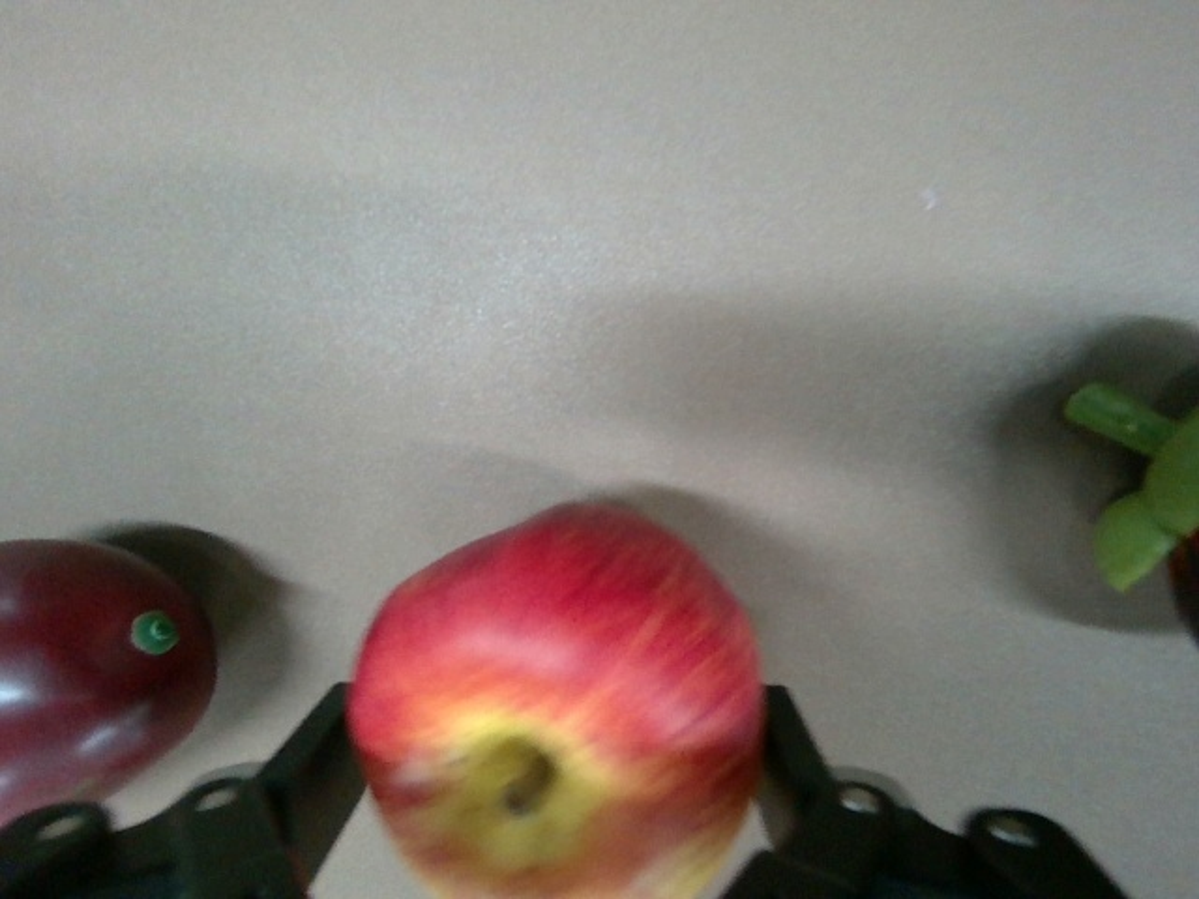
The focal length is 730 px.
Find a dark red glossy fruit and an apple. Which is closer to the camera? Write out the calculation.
Dark red glossy fruit: at (105, 645), depth: about 14.9 cm
Apple: at (555, 716), depth: about 11.0 cm
Comparison: 11.0 < 14.9
Closer to the camera: apple
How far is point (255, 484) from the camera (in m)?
0.183
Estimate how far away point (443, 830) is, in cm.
11.9
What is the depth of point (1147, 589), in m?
0.151
